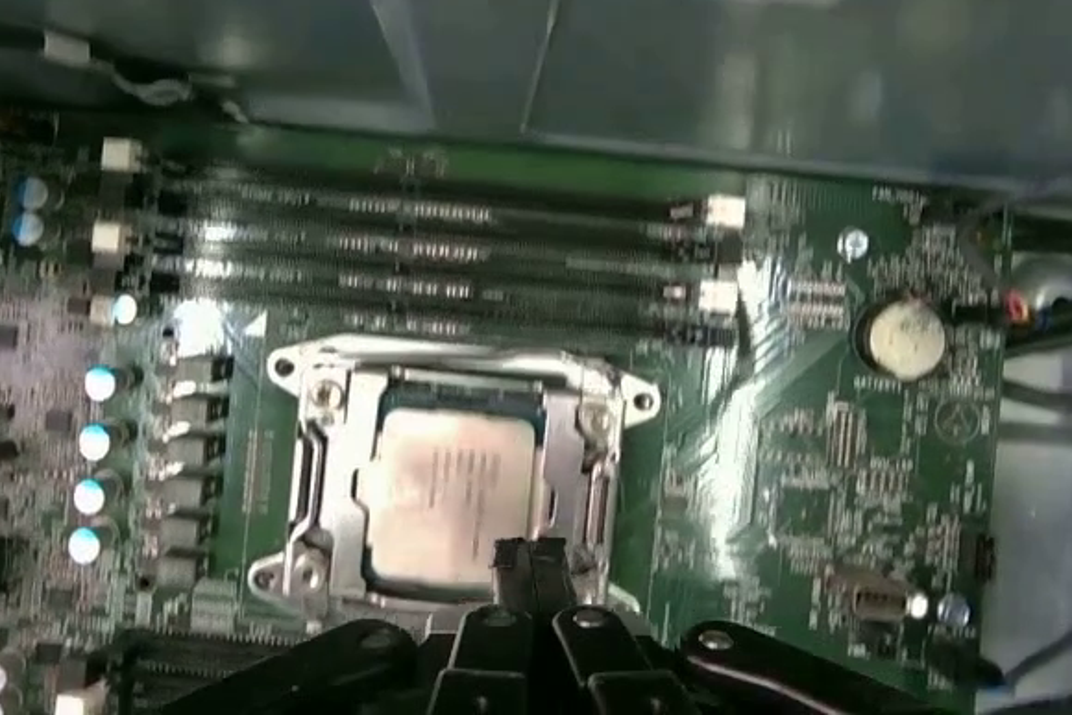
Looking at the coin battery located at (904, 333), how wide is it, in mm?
about 22 millimeters

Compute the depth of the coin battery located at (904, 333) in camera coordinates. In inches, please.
about 7.5 inches

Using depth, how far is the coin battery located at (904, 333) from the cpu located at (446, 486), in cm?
about 12.6 centimeters

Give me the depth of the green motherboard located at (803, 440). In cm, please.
about 19.5 centimeters

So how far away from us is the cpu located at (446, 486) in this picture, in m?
about 0.186 meters

